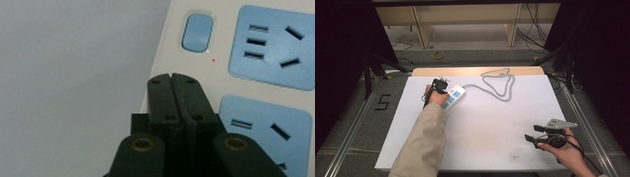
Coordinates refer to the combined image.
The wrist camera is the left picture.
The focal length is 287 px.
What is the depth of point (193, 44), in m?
0.124
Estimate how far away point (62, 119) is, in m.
0.154
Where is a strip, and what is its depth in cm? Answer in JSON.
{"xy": [264, 19], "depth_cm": 12.2}
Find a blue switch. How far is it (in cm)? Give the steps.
Pixel: (198, 32)
Opposite edges: (184, 29), (210, 35)
Apparent span = √((210 − 184)² + (35 − 29)²) = 27 px
Actual span ≈ 1.2 cm
Distance = focal length × actual span ÷ apparent span = 287 × 1.2 ÷ 27 = 12.8 cm
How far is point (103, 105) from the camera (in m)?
0.154
